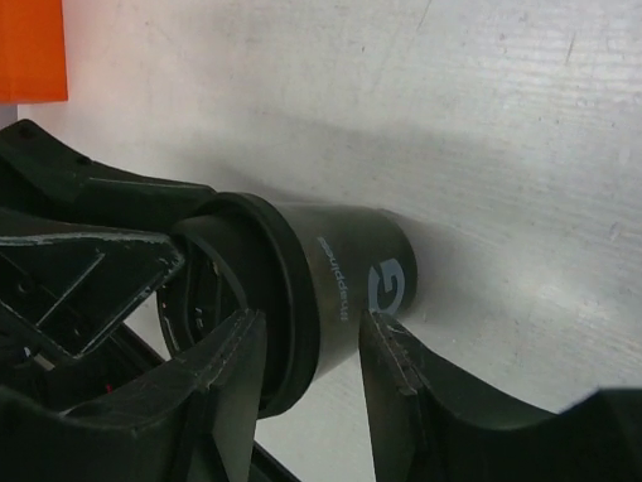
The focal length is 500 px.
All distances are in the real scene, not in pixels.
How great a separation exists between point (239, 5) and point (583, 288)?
0.252 meters

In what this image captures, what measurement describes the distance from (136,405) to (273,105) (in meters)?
0.249

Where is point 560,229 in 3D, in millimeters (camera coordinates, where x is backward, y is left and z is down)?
(-199, -96, -5)

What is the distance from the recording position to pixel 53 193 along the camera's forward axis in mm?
235

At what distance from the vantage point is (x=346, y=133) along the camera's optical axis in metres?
0.264

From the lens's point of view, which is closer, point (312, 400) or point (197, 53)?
point (312, 400)

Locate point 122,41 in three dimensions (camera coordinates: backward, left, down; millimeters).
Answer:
(-405, 164, -166)

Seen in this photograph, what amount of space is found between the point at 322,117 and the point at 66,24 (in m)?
0.345

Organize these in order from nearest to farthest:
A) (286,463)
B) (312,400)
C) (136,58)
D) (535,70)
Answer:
(535,70)
(312,400)
(286,463)
(136,58)

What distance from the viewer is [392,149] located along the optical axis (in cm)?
24.7

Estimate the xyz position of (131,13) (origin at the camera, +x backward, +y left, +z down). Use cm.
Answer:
(-39.1, 15.2, -18.3)

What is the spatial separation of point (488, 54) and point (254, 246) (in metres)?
0.129

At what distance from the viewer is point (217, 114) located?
33.5 cm

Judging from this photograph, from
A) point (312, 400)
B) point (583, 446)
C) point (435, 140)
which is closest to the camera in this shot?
point (583, 446)

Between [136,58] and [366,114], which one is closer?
[366,114]

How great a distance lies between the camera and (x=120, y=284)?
20.5cm

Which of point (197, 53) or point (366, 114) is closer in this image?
point (366, 114)

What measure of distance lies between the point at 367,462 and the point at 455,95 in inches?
8.07

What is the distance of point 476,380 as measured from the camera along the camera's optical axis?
8.9 centimetres

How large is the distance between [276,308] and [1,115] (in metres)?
0.609

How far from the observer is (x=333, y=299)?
175 millimetres

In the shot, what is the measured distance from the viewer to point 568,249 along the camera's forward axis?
199 mm

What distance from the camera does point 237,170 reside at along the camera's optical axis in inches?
12.92
